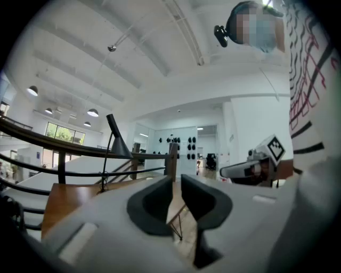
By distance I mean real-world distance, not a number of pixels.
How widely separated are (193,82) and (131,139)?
3.40 meters

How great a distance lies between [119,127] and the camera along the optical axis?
3.74m

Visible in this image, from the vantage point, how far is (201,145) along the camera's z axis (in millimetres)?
5148

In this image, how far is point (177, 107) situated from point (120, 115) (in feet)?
11.19

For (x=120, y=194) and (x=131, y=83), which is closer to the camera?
(x=120, y=194)

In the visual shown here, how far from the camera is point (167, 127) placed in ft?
15.46

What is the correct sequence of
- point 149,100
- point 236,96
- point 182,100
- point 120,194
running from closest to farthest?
1. point 120,194
2. point 236,96
3. point 182,100
4. point 149,100

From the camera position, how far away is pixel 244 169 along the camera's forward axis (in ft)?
0.43

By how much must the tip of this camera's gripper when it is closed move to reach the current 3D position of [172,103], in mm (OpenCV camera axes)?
(-46, -991, 2125)

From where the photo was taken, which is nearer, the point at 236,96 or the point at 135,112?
the point at 236,96

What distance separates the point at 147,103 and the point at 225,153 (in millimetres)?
3406

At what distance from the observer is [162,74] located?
2.58 m

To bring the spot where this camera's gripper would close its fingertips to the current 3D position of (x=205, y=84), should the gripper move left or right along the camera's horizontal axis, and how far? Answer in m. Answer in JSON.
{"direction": "right", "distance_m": 0.857}

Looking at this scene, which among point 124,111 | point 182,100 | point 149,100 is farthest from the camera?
point 124,111

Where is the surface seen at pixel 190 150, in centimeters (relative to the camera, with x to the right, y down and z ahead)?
(89.9, 78.5, 420.9)

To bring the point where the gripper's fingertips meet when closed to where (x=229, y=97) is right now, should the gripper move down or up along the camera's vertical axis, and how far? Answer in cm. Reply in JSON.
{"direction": "up", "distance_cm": 95.7}

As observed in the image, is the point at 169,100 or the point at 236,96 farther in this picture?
the point at 169,100

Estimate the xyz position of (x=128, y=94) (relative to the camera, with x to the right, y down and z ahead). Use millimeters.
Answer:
(-2425, -2232, 3726)

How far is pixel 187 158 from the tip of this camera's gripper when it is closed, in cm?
430.0

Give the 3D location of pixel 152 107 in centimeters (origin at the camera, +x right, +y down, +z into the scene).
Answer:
(-72.2, -98.3, 262.7)

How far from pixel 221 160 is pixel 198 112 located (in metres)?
2.69

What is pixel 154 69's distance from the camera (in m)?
2.49

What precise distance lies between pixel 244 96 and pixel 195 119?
9.153ft

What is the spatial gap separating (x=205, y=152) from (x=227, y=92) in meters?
4.14

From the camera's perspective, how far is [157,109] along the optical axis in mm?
2460

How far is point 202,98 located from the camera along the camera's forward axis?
181.8 centimetres

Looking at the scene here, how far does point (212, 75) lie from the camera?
1.85m
